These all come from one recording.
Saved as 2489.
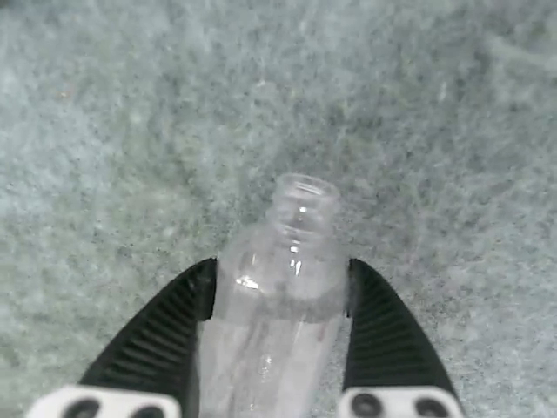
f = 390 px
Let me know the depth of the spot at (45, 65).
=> roughly 12.1 centimeters
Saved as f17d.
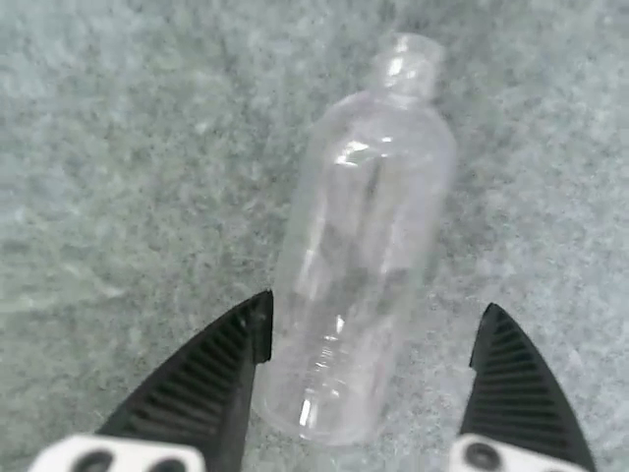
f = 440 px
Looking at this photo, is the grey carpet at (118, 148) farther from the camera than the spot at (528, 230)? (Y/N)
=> N
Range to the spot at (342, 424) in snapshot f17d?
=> roughly 16.2 centimeters
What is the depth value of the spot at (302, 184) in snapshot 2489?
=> roughly 13.2 centimeters
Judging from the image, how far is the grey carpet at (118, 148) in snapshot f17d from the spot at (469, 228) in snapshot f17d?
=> roughly 11.9 centimeters
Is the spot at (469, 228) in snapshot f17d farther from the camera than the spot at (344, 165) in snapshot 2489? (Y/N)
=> Y
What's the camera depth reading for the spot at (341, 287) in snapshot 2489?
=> roughly 13.5 centimeters
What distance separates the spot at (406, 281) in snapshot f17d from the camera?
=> roughly 15.7 centimeters
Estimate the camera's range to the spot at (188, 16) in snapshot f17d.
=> roughly 13.1 centimeters
